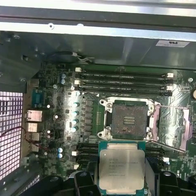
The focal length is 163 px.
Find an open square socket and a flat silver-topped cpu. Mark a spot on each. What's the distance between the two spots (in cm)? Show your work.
Open square socket: pixel (128, 119), depth ≈ 27.3 cm
Flat silver-topped cpu: pixel (121, 165), depth ≈ 15.2 cm
Difference across the image ≈ 3.5 cm
Depth difference = 27.3 − 15.2 = 12.1 cm
Distance = √(difference across the image² + depth difference²) = √(3.5² + 12.1²) = 12.6 cm
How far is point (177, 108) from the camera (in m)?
0.274
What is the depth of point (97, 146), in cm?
27.3
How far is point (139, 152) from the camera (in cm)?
15.3
